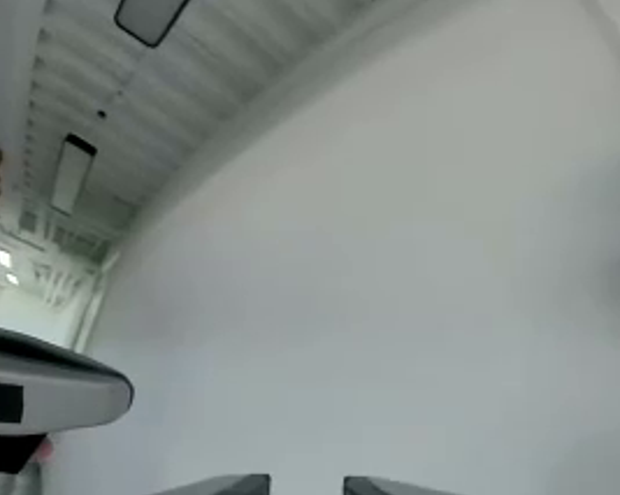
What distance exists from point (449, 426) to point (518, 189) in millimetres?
301

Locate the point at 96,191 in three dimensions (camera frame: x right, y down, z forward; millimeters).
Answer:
(-1465, -422, 2237)

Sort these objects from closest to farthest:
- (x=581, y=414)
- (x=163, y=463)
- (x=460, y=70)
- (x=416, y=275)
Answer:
(x=581, y=414) < (x=416, y=275) < (x=460, y=70) < (x=163, y=463)

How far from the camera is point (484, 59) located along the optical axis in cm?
58.0

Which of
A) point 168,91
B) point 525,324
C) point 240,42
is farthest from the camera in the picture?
point 168,91

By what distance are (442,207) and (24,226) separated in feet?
11.85

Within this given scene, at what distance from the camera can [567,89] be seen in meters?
0.41

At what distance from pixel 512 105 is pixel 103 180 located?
7.676 ft

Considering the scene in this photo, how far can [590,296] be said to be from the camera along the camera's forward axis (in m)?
0.29

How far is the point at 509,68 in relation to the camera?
20.46 inches

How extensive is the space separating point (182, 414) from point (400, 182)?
75.1 centimetres

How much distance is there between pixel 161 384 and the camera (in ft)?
3.24

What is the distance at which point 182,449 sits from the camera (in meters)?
0.72

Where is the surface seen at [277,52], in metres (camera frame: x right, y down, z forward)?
(-0.127, -0.776, 1.338)

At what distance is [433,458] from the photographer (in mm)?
321

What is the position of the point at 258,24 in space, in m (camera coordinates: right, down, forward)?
(-0.190, -0.850, 1.250)

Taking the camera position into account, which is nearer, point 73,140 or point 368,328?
point 368,328

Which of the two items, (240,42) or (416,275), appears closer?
(416,275)

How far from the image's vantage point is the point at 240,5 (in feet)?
3.92

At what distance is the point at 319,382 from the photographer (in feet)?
1.67

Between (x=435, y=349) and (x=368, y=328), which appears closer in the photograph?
(x=435, y=349)

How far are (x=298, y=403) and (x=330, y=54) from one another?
119.1cm

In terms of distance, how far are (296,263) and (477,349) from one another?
1.437ft
